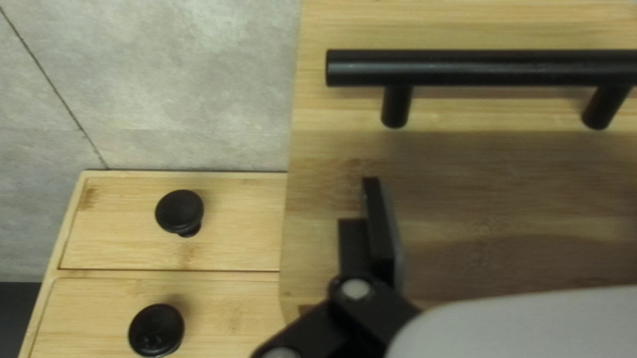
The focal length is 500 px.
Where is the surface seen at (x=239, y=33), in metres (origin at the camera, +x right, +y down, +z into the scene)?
(-0.040, -0.075, 0.261)

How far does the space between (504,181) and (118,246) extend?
262mm

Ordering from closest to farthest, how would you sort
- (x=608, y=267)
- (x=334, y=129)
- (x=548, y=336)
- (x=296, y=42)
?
(x=548, y=336)
(x=608, y=267)
(x=334, y=129)
(x=296, y=42)

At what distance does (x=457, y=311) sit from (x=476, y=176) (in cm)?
10.3

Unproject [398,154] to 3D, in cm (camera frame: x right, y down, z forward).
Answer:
(3.0, -0.9, 18.0)

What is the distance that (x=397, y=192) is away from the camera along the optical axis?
0.172 meters

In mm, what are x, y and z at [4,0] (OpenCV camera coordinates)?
(-154, -88, 253)

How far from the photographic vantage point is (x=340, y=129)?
0.188m

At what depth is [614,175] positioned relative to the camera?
170 millimetres

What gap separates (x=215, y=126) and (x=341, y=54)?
18.1 centimetres

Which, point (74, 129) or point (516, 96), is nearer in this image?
point (516, 96)

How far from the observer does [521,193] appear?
0.553 feet

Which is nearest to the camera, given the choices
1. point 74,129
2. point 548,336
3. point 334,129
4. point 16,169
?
point 548,336

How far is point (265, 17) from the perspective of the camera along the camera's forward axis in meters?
0.251

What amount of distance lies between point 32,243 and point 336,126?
0.468 meters

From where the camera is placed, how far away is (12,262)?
0.589 m

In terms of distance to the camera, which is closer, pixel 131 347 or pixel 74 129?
pixel 131 347

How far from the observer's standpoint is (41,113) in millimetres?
329

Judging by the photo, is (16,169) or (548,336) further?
(16,169)

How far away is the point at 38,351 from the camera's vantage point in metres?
0.308

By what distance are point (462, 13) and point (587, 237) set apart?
11.4cm

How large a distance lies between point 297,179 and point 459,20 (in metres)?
0.107

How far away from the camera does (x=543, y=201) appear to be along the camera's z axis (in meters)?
0.167
